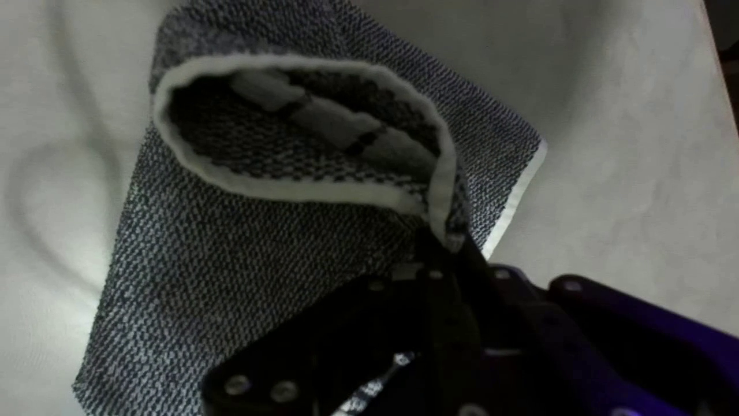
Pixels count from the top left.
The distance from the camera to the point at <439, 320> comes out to 3.9 inches.
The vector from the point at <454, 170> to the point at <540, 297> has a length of 2.2 inches.
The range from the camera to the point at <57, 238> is 8.2 inches.
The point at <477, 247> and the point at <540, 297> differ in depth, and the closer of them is the point at <540, 297>.
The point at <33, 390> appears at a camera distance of 8.4 inches.
